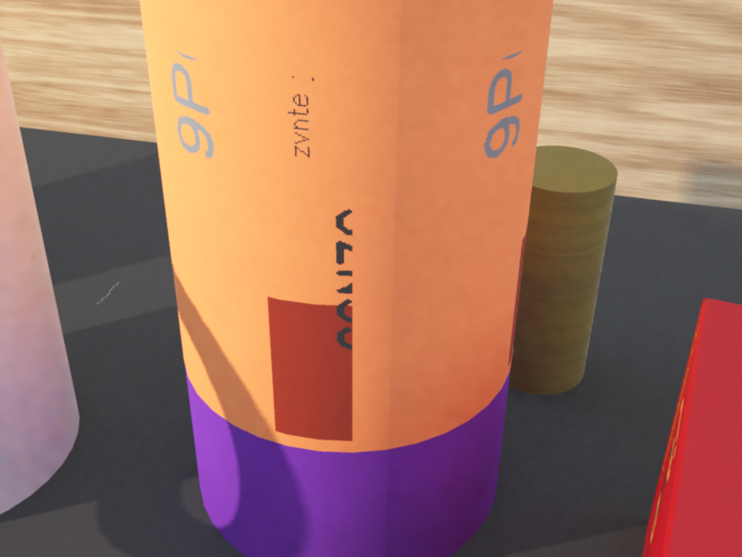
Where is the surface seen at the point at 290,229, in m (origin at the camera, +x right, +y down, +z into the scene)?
(-0.014, -0.008, 0.157)

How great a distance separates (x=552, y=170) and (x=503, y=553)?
96 millimetres

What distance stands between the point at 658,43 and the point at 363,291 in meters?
0.471

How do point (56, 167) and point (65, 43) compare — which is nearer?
point (56, 167)

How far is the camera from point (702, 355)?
171mm

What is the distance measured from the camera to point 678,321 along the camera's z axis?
293mm

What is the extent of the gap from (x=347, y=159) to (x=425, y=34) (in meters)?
0.023

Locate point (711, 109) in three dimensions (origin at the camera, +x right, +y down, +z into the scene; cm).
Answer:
(21.7, -10.7, 58.6)

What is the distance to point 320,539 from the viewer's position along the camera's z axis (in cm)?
19.8

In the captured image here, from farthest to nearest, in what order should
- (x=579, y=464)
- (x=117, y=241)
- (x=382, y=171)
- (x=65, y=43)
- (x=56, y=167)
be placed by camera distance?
(x=65, y=43)
(x=56, y=167)
(x=117, y=241)
(x=579, y=464)
(x=382, y=171)

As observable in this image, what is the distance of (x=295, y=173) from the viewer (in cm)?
15.2

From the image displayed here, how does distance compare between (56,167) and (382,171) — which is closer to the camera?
(382,171)

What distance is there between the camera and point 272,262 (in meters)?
0.162

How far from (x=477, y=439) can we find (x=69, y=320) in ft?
0.495

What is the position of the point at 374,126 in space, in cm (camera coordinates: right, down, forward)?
(0.1, -2.4, 14.7)

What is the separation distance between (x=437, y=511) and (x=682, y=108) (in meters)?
0.460

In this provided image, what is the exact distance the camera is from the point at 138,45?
0.658 m

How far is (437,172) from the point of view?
0.154m

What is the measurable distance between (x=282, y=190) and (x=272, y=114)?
1.3 centimetres

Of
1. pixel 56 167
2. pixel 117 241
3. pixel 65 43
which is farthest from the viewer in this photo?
pixel 65 43

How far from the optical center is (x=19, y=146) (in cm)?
20.4

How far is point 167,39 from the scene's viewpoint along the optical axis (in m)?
0.153
